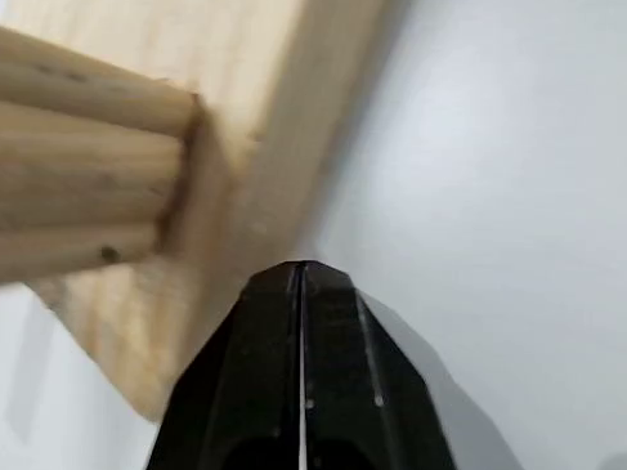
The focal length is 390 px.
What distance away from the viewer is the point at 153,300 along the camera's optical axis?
9.9 cm

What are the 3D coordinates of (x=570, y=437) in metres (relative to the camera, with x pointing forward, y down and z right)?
(0.074, 0.038, 0.048)

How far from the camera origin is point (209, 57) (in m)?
0.095

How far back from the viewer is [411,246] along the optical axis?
0.092m

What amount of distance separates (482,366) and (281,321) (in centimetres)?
4.4

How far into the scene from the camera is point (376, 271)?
9.5 cm

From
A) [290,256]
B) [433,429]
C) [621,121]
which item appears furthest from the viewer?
[290,256]

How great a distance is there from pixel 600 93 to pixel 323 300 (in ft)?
0.219

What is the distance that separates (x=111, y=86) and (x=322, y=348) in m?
0.068

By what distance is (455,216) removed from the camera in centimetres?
8.8

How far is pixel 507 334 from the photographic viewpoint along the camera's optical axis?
8.1cm

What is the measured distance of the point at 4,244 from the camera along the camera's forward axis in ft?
0.230

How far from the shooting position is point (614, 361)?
0.073 m

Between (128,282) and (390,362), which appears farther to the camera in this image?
(128,282)

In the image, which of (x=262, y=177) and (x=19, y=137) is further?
(x=262, y=177)

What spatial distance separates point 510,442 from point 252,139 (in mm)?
82

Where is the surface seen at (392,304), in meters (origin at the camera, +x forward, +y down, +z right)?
(0.093, 0.017, 0.019)

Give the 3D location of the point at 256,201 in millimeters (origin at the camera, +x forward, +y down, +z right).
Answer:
(92, -8, -13)

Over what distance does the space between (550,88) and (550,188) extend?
0.068 ft

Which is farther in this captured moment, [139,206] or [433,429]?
[139,206]

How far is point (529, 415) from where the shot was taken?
7.7cm

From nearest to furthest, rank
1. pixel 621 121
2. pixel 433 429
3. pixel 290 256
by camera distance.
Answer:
1. pixel 433 429
2. pixel 621 121
3. pixel 290 256
